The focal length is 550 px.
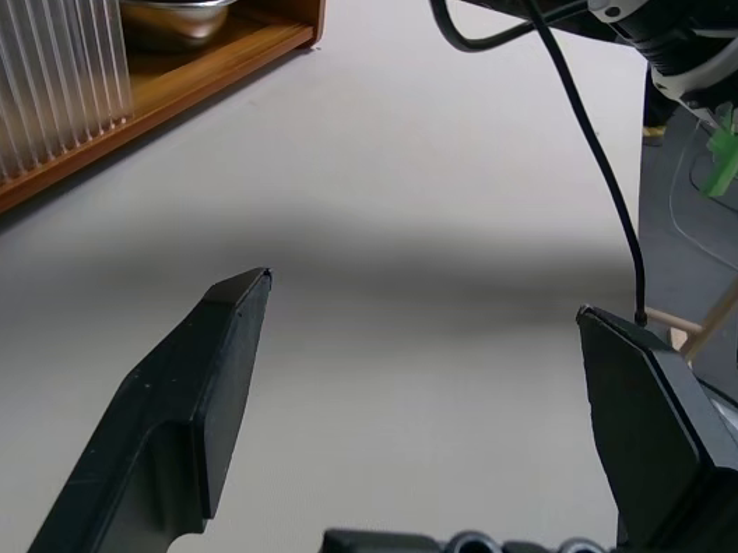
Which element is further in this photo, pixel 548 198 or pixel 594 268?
pixel 548 198

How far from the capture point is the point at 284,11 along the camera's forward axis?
1.403 ft

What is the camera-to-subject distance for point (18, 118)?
0.238m

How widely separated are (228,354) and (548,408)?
0.577 ft

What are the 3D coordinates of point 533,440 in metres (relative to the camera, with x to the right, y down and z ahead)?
(0.064, 0.064, 0.211)

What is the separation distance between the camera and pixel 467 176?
0.342 meters

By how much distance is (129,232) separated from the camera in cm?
26.5

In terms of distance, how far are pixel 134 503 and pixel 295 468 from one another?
135 millimetres

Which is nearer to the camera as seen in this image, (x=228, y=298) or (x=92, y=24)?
(x=228, y=298)

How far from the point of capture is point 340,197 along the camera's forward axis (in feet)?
1.015

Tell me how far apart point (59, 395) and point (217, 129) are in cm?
19.5

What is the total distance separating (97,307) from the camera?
231mm

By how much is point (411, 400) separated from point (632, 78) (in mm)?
431

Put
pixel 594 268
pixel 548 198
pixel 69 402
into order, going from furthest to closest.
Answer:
pixel 548 198 > pixel 594 268 > pixel 69 402

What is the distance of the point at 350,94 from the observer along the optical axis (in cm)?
40.0

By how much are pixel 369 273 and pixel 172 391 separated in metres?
0.199

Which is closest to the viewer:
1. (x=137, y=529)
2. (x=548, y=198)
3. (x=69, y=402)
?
(x=137, y=529)

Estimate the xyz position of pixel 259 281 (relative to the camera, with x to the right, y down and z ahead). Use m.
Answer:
(-0.020, 0.001, 0.101)

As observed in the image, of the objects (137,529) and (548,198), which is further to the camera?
(548,198)

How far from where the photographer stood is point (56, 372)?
0.681 ft

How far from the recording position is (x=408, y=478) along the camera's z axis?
7.66 inches

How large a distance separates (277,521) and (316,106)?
28.0 cm

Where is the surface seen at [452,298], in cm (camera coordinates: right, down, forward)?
(4.0, 1.0, 26.3)
